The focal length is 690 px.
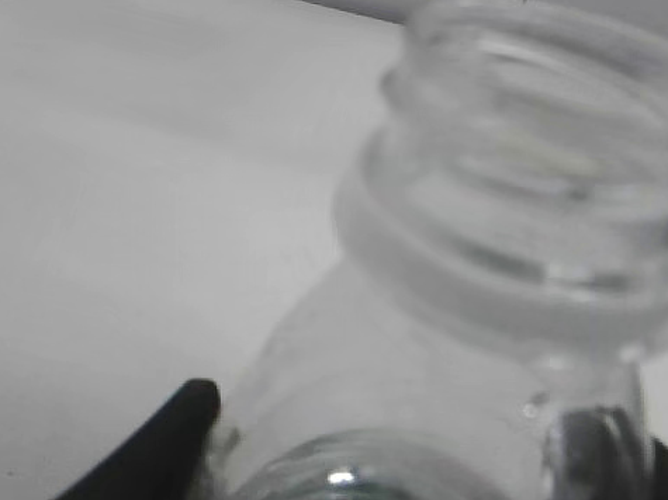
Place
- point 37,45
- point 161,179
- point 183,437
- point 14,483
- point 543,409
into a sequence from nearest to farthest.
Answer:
point 183,437, point 14,483, point 543,409, point 161,179, point 37,45

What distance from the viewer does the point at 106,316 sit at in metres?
0.276

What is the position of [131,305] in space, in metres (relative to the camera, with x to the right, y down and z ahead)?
(-0.081, 0.022, 0.283)

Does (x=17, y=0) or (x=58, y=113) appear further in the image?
(x=17, y=0)

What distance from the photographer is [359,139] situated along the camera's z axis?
434mm

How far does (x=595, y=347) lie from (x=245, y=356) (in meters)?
0.163

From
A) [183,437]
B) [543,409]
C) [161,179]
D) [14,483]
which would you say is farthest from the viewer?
[161,179]

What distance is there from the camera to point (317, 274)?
0.317 metres

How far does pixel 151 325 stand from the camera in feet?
0.906

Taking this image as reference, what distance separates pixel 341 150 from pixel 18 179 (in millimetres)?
174

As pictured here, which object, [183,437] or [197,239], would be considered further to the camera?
[197,239]

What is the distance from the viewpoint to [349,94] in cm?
49.0

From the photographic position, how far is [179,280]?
300mm

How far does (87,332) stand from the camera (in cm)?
26.8

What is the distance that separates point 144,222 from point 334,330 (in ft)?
0.354

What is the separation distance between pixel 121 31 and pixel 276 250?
0.285 meters

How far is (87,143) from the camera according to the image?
38.2 cm

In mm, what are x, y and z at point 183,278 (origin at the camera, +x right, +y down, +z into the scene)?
(-64, 12, 301)

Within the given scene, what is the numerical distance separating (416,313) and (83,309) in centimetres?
14.0

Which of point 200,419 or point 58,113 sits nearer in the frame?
point 200,419

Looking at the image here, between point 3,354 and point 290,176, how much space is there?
0.177 m

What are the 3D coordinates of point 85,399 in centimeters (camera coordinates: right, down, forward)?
(-8.4, 5.1, 24.3)

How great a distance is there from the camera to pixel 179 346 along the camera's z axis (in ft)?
0.880
